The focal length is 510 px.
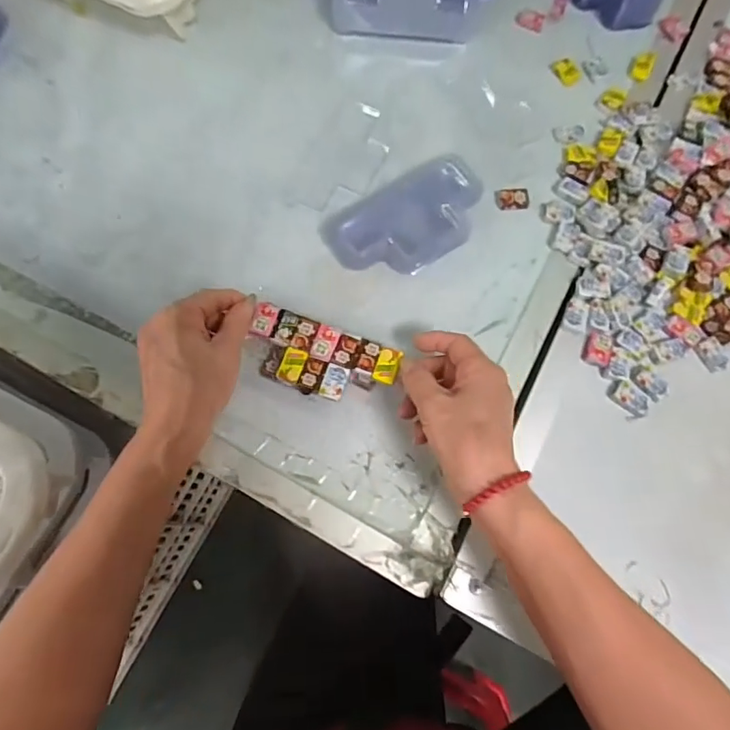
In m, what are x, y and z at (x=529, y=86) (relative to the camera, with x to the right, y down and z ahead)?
(0.164, -0.277, 0.504)

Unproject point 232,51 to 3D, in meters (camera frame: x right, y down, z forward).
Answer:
(-0.134, -0.318, 0.513)

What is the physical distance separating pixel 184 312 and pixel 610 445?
1.067 ft

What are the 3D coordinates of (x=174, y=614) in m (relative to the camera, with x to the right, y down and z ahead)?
(-0.392, 0.515, 1.045)

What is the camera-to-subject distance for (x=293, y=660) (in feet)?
1.617

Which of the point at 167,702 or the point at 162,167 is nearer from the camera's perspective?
the point at 162,167

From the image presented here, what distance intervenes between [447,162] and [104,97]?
34.3 centimetres

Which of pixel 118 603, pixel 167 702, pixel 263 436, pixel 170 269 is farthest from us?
pixel 167 702

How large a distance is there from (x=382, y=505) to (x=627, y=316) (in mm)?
250

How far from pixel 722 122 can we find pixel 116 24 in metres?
0.615

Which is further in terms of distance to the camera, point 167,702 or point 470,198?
point 167,702

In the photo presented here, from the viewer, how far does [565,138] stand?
479 mm

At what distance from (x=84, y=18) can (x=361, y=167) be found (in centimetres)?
35.6

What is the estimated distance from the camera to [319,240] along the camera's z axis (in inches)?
17.51

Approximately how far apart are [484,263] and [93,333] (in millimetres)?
333

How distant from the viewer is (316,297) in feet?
1.402

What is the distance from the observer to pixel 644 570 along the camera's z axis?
360 mm

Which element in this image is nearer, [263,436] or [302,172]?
[263,436]

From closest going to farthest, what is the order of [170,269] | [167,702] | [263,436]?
1. [263,436]
2. [170,269]
3. [167,702]

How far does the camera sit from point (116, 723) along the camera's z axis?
93.5 centimetres

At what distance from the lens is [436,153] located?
0.471m

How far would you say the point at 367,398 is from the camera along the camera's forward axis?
0.394 m

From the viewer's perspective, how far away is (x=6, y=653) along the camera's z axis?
24.4 centimetres
